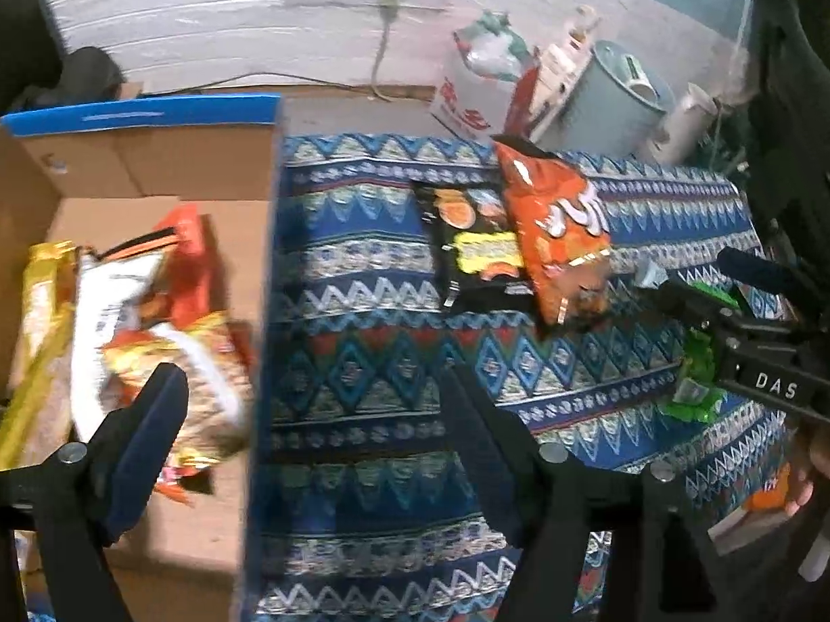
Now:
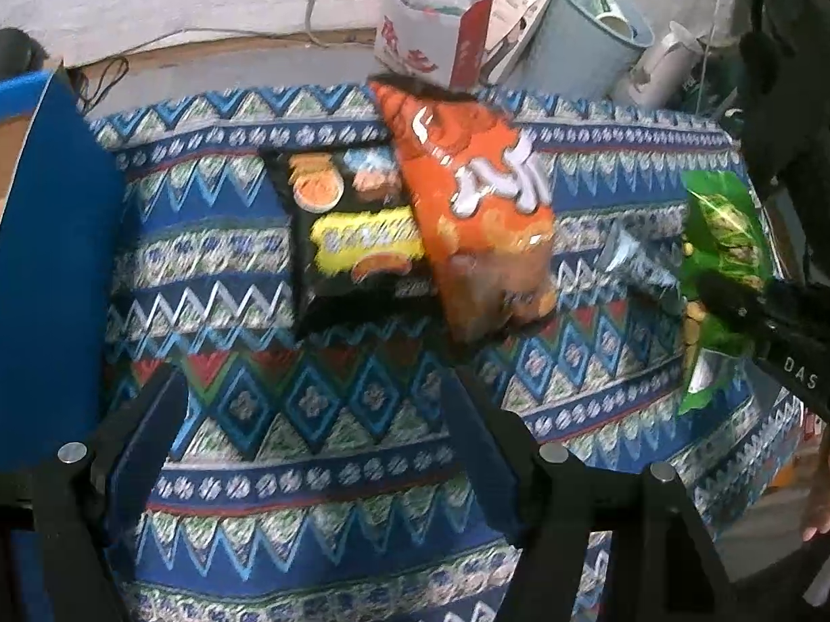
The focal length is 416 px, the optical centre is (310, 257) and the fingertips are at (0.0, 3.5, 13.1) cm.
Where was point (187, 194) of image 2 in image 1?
[350, 210]
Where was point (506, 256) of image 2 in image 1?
[582, 266]
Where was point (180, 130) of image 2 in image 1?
[335, 159]
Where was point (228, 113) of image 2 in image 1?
[374, 151]
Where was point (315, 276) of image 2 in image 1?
[459, 274]
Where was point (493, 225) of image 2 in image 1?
[573, 245]
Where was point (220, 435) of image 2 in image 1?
[389, 390]
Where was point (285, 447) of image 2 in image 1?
[435, 400]
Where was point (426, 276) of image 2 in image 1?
[526, 280]
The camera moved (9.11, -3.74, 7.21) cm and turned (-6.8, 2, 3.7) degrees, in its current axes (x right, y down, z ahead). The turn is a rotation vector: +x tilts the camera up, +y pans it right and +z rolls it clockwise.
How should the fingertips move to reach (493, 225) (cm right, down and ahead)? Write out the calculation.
Match in image 1: (573, 245)
Lens distortion: too large to triangulate
Depth by eye ≈ 19.6 cm
Right of the camera ≈ 9.2 cm
Down from the camera ≈ -1.6 cm
From the fingertips = (right, down, depth) - fingertips = (9.2, -1.6, 19.6) - (0.0, 3.5, 13.1) = (9.2, -5.1, 6.5) cm
Between the fingers? no
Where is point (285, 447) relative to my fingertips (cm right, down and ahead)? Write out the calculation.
Match in image 1: (435, 400)
Lens distortion: too large to triangulate
Depth by eye ≈ 19.7 cm
Right of the camera ≈ -1.3 cm
Down from the camera ≈ 9.7 cm
From the fingertips = (right, down, depth) - fingertips = (-1.3, 9.7, 19.7) - (0.0, 3.5, 13.1) = (-1.3, 6.2, 6.6) cm
Between the fingers? no
